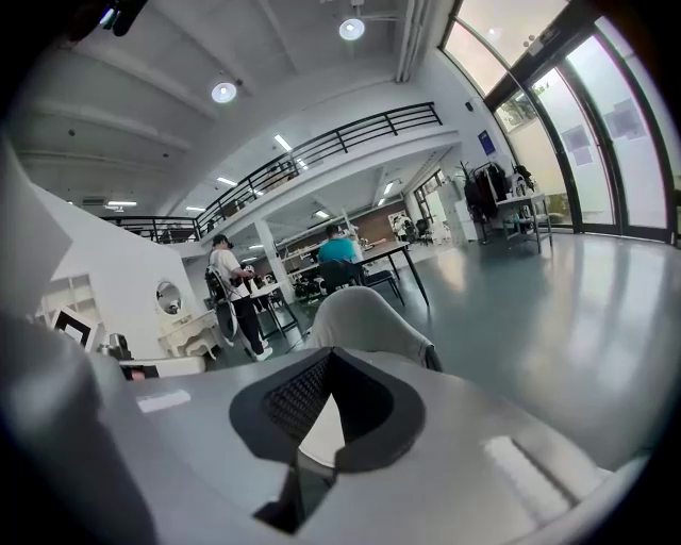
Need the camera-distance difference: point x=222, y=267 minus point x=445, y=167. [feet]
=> About -6.2 feet
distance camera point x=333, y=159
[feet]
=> About 10.2 feet
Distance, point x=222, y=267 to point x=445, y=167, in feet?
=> About 18.2 feet
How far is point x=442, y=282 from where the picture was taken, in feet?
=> About 6.8 feet
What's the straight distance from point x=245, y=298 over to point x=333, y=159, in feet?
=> About 10.6 feet
